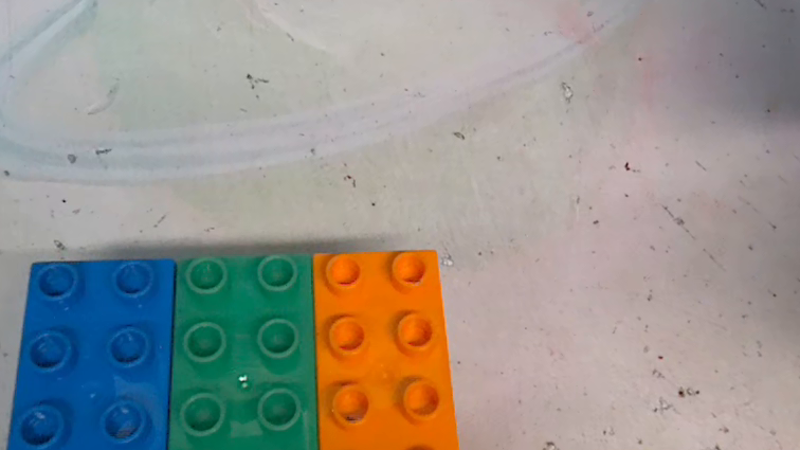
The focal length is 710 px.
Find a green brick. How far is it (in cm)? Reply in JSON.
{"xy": [243, 363], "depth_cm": 16.6}
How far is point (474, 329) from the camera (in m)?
0.220
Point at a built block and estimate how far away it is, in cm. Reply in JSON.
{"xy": [88, 443], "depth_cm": 15.4}
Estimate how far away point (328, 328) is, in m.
0.172
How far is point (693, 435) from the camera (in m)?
0.218
